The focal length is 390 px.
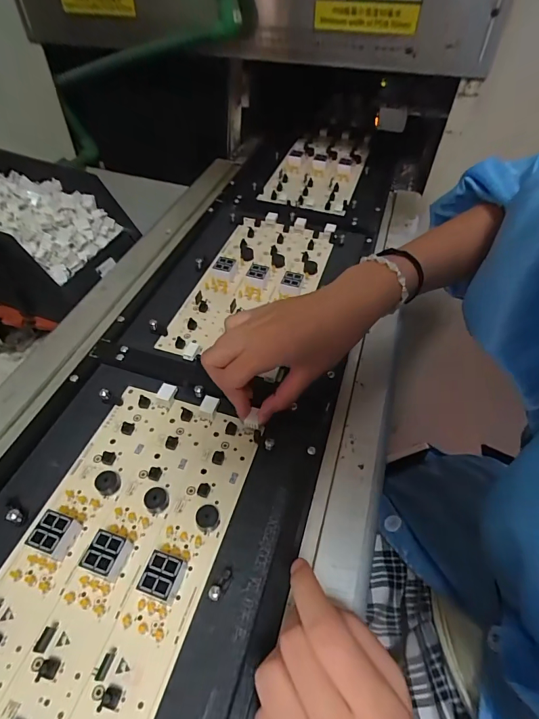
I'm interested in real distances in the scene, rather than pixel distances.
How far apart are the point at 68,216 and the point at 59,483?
0.327m

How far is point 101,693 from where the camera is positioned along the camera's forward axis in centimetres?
22.1

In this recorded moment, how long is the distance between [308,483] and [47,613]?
0.189 meters

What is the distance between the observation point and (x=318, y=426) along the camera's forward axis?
1.064 ft

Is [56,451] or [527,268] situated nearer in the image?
[527,268]

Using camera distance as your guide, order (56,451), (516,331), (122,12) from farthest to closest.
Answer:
(122,12) → (56,451) → (516,331)

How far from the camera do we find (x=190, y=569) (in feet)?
0.865

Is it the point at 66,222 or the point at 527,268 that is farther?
the point at 66,222

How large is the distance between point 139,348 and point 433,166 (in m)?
0.501

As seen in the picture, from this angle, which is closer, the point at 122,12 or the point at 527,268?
the point at 527,268

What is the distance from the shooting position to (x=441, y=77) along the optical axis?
1.666 feet

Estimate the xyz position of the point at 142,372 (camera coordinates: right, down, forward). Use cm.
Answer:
(-12.0, 1.2, 36.8)

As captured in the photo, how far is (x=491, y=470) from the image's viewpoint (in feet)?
1.479

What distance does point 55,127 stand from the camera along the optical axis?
72.3 centimetres

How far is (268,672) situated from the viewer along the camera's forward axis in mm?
184

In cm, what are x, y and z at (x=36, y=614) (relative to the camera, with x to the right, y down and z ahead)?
(-14.6, 16.0, 24.5)

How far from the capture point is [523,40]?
1.607 ft

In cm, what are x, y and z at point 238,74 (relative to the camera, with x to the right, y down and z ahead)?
(-5.0, -45.2, 61.7)

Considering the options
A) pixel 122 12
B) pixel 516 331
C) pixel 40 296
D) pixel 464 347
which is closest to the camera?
pixel 516 331

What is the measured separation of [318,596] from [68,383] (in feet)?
0.905

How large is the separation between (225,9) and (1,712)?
70.7 centimetres

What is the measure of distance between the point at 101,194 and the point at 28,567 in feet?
1.362

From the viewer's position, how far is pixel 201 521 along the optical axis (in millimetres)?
275
